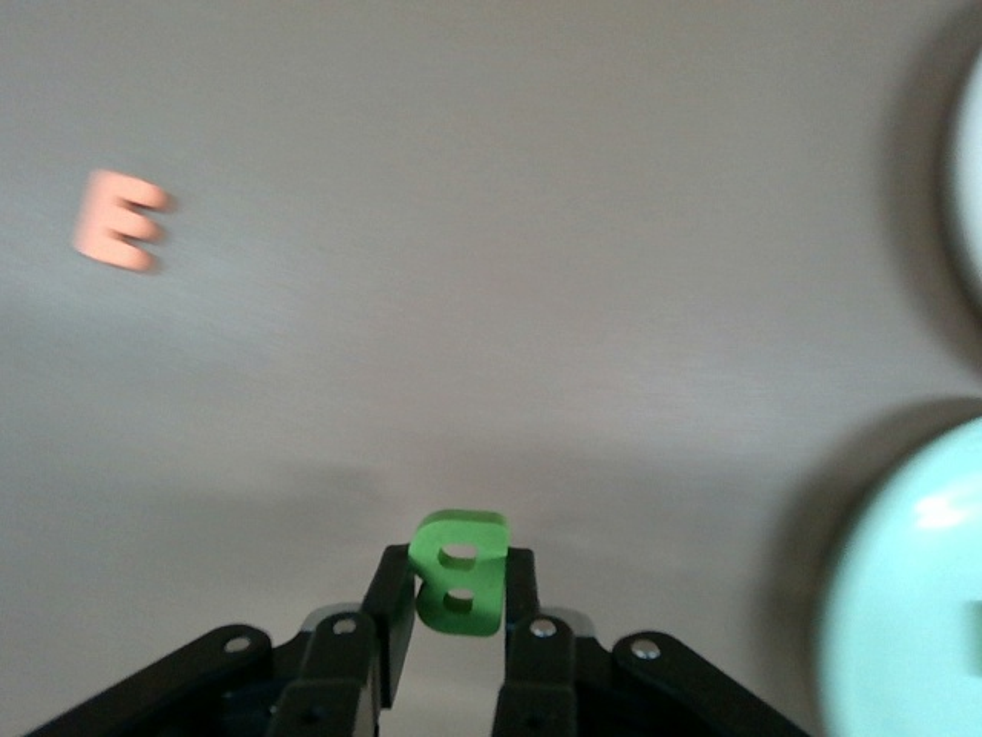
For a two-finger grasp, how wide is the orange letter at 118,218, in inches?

approximately 1.2 inches

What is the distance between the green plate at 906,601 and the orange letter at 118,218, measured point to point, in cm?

approximately 33.1 centimeters

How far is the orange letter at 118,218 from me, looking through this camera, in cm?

approximately 21.0 centimeters

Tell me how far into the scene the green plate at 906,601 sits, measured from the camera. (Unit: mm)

approximately 233 millimeters

